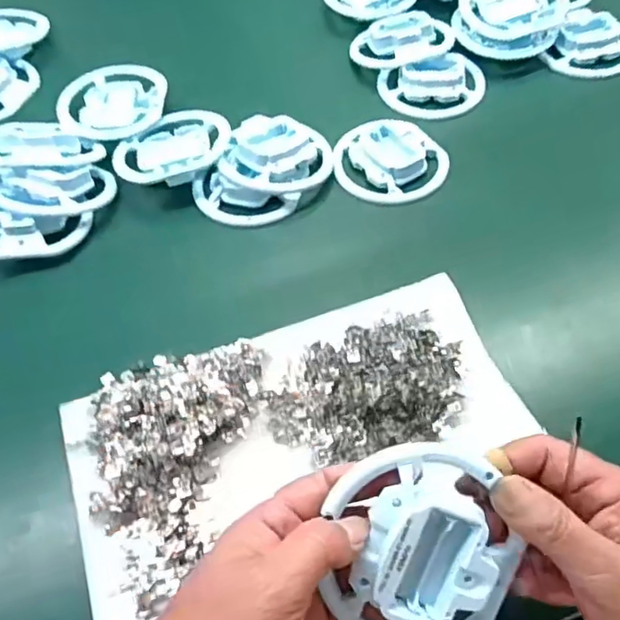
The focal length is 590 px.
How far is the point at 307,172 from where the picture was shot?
56.8 cm

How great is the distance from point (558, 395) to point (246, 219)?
0.29 metres

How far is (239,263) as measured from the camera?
52.0 centimetres

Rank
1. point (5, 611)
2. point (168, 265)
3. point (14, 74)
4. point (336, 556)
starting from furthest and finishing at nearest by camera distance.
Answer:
point (14, 74), point (168, 265), point (5, 611), point (336, 556)

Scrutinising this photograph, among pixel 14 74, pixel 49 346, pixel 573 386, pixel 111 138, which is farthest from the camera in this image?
pixel 14 74

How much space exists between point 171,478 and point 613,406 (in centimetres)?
30.6

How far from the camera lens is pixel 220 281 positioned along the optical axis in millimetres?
513

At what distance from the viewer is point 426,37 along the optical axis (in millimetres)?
637

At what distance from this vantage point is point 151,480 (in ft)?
1.20

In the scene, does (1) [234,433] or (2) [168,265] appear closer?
(1) [234,433]

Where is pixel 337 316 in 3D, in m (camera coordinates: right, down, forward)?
(0.022, 0.008, 0.464)

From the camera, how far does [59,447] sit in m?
0.41

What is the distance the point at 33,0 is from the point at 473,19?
0.52 m

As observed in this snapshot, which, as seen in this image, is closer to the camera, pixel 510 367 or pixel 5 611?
pixel 5 611

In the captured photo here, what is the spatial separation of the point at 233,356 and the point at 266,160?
7.44 inches

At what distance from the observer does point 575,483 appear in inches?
10.46

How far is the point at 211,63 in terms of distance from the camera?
0.71 meters

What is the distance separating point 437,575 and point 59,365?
326 millimetres

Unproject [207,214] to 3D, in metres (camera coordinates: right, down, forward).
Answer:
(-0.089, -0.079, 0.542)

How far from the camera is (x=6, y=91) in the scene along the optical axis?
650 millimetres

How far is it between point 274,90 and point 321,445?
1.426 feet

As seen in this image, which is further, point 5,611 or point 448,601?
point 5,611

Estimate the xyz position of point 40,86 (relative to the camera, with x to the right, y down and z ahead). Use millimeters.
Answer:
(-280, -228, 669)
